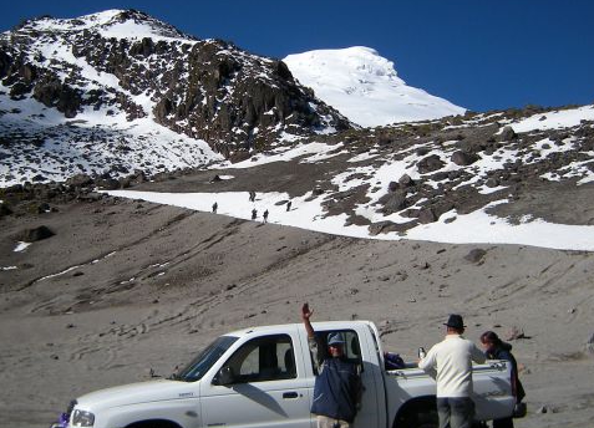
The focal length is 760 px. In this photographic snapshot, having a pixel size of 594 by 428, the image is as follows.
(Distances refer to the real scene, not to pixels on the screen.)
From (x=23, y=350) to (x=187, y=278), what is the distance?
9.54 meters

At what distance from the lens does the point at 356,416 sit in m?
7.76

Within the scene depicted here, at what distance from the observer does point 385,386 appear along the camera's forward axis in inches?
317

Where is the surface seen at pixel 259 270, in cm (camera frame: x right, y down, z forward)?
(-144, 219, 2910)

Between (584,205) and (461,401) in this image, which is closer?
(461,401)

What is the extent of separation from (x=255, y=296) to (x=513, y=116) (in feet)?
100

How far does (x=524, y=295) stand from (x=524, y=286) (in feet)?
2.40

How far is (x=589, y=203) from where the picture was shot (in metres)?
28.4

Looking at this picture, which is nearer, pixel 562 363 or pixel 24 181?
pixel 562 363

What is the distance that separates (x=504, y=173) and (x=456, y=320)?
28.2 meters

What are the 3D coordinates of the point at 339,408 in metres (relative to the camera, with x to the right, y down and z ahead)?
(0.41, 1.89, 7.31)

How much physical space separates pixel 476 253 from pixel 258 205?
1585cm

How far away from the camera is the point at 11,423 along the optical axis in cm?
1201

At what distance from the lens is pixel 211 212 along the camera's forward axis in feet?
127

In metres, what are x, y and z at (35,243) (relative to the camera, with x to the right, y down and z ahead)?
(-12.86, 1.44, 37.03)

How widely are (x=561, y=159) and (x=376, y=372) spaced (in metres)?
29.6

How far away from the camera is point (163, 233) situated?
36.7m

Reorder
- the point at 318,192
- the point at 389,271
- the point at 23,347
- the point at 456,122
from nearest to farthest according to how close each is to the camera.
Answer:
the point at 23,347, the point at 389,271, the point at 318,192, the point at 456,122

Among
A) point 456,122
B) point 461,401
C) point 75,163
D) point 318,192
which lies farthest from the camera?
point 75,163

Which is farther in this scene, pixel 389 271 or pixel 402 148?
pixel 402 148

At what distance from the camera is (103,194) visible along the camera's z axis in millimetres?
45918

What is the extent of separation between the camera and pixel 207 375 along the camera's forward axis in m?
7.80

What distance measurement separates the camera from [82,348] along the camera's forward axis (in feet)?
66.7
